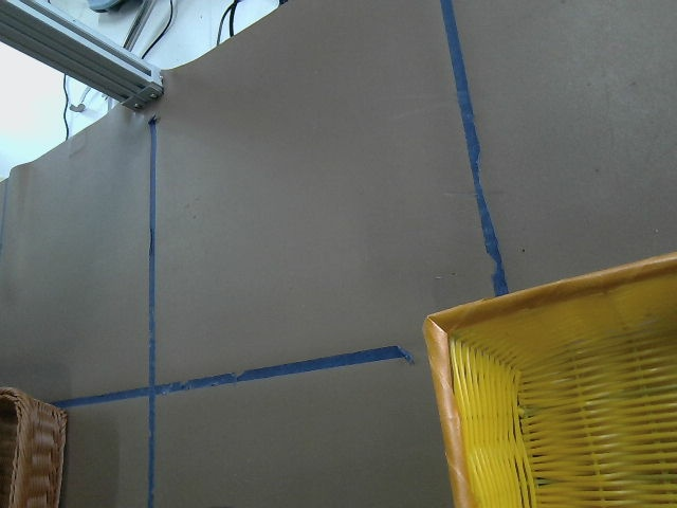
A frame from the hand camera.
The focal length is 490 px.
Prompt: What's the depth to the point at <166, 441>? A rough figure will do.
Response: Approximately 0.52 m

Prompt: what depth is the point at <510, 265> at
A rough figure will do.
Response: Approximately 0.36 m

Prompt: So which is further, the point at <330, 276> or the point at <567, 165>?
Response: The point at <330, 276>

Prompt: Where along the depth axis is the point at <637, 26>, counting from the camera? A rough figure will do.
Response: Approximately 0.35 m

